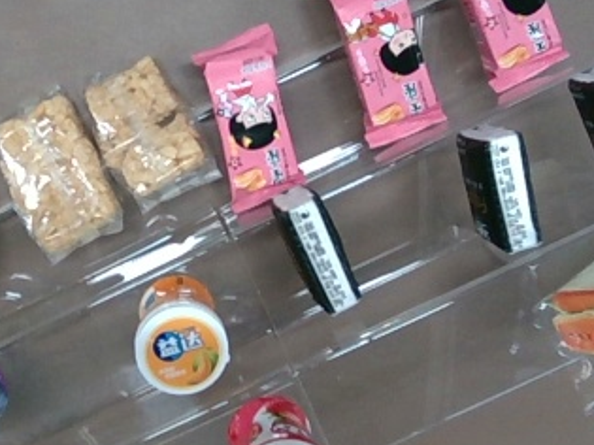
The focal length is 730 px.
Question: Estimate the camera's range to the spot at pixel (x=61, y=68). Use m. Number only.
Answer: 0.540

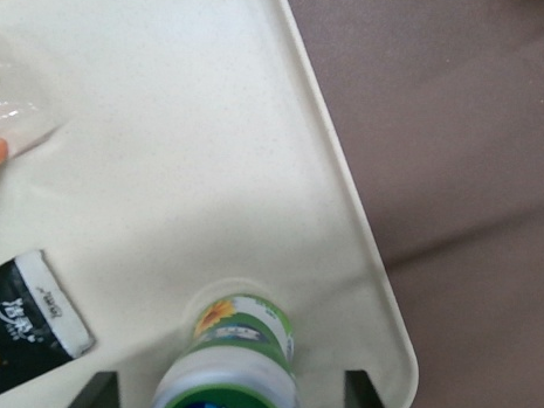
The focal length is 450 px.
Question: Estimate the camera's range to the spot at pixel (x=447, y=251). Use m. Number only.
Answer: 0.220

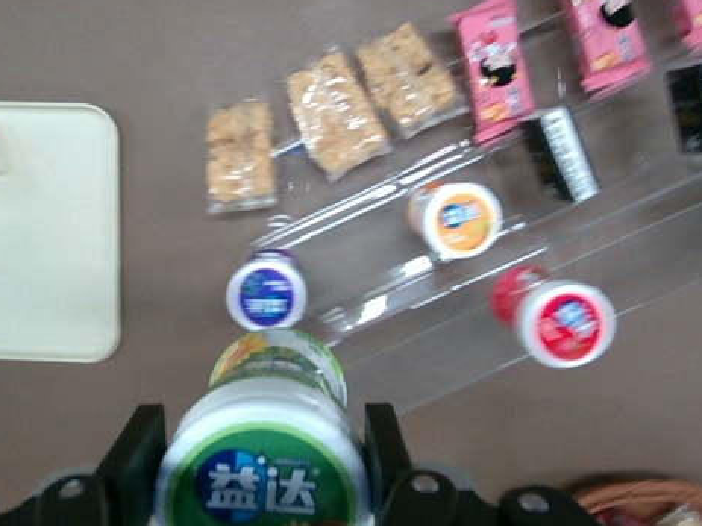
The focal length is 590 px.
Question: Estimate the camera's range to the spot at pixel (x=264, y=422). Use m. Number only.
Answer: 0.134

